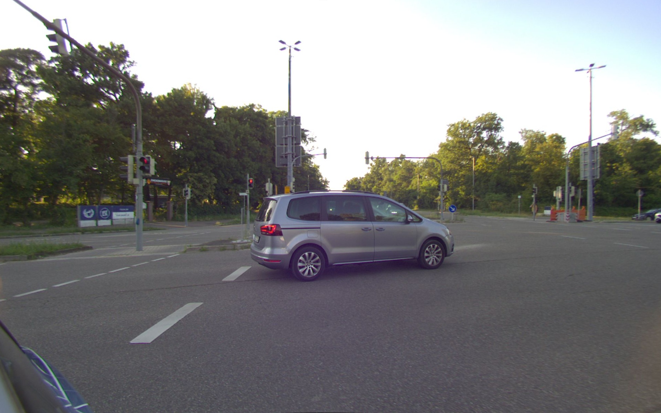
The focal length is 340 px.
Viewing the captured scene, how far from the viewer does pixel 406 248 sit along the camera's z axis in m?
7.41

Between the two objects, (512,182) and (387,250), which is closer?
(387,250)

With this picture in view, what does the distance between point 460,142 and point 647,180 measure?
28514 mm

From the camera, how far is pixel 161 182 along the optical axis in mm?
34047

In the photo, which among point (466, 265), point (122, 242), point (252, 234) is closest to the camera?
point (252, 234)

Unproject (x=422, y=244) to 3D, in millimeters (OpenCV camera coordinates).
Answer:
(2152, 842, 7634)

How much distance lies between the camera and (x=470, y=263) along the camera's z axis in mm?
8240

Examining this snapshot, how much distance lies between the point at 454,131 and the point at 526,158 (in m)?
14.3

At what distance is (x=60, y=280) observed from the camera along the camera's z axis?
22.5 feet

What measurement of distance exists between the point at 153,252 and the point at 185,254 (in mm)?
1263

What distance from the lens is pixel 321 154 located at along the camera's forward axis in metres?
27.5

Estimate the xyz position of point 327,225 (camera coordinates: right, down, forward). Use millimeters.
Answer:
(33, 376, 6639)

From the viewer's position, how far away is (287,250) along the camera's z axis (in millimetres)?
6609

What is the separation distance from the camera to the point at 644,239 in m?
14.1

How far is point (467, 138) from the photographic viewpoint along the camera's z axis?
6715 centimetres

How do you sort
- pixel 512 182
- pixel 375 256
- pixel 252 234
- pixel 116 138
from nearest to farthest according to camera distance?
1. pixel 252 234
2. pixel 375 256
3. pixel 116 138
4. pixel 512 182

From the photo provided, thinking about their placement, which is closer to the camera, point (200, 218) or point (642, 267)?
point (642, 267)

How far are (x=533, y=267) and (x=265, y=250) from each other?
590 cm

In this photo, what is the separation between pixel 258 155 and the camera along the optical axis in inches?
1921

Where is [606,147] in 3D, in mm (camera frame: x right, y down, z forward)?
(46648, -9350, 57103)

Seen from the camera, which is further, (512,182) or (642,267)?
(512,182)

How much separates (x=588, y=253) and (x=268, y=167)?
178 feet

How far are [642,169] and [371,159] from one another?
5314cm
